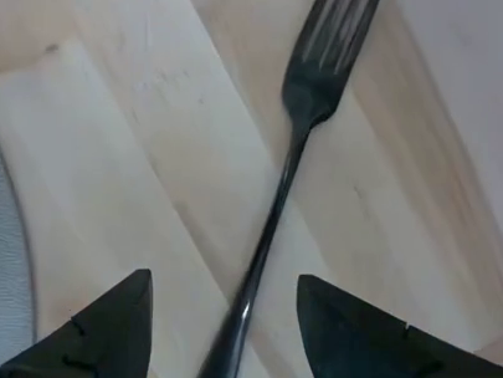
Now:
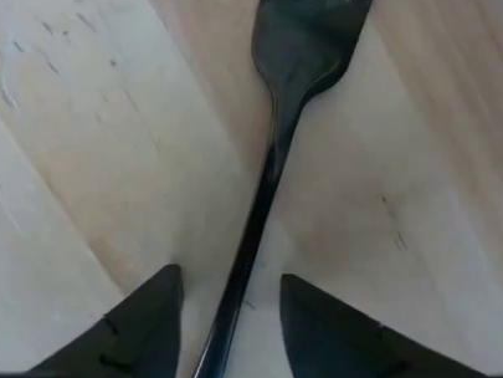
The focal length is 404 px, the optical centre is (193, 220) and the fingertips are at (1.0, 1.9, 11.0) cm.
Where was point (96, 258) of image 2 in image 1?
[178, 214]
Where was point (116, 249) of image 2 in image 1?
[191, 209]
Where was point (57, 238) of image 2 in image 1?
[156, 201]
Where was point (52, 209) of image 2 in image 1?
[154, 184]
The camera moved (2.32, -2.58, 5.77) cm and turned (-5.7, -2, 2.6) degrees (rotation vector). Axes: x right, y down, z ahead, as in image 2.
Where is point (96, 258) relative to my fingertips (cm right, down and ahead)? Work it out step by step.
In image 1: (178, 214)
Lens distortion: small
With the camera's turn undone = (178, 214) rotated by (5.7, 2, -2.6) degrees = (191, 174)
Parallax in x = 191 - 96 = 95 px
Pixels from centre = 191 - 193 = -2 px
Depth = (focal length · move right - pixels from centre · move ahead) / parallax = (404 · 2.32 - (-2) · 5.77) / 95 = (937.28 - (-11.54)) / 95 = 948.82 / 95 = 10.0 cm
Right of the camera = (x - centre x) · depth / focal length = (96 - 193) · 10.0 / 404 = -2.4 cm
Down from the camera = (y - centre y) · depth / focal length = (258 - 220) · 10.0 / 404 = 0.9 cm
From the fingertips = (right, down, depth) - fingertips = (-2.4, 0.9, 10.0) - (1.0, 1.9, 11.0) = (-3.4, -1.0, -1.0) cm
Between the fingers? maybe
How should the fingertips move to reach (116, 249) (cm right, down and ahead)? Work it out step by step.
In image 1: (191, 209)
Lens distortion: small
With the camera's turn undone = (191, 209) rotated by (5.7, 2, -2.6) degrees = (204, 168)
Parallax in x = 204 - 116 = 88 px
Pixels from centre = 204 - 193 = 11 px
Depth = (focal length · move right - pixels from centre · move ahead) / parallax = (404 · 2.32 - 11 · 5.77) / 88 = (937.28 - 63.47) / 88 = 873.81 / 88 = 9.9 cm
Right of the camera = (x - centre x) · depth / focal length = (116 - 193) · 9.9 / 404 = -1.9 cm
Down from the camera = (y - centre y) · depth / focal length = (249 - 220) · 9.9 / 404 = 0.7 cm
From the fingertips = (right, down, depth) - fingertips = (-1.9, 0.7, 9.9) - (1.0, 1.9, 11.0) = (-2.9, -1.2, -1.1) cm
Between the fingers? maybe
